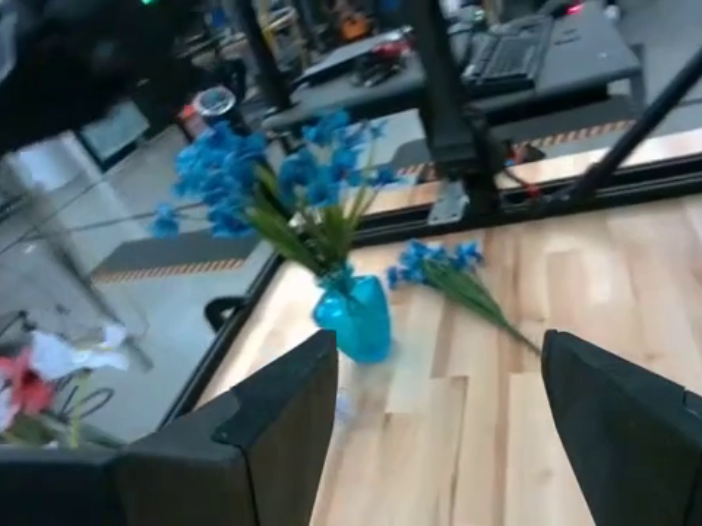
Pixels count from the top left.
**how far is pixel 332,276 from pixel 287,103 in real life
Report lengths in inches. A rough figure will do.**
It's about 28 inches.

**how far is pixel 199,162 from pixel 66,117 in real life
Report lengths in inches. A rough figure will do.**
It's about 6 inches.

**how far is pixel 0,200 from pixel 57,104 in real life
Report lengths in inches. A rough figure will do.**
It's about 230 inches.

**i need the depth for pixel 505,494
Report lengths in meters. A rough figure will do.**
Maybe 0.38 meters.

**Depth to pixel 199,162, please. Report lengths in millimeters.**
414 millimeters.

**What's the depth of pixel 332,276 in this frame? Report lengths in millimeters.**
It's 517 millimeters away.

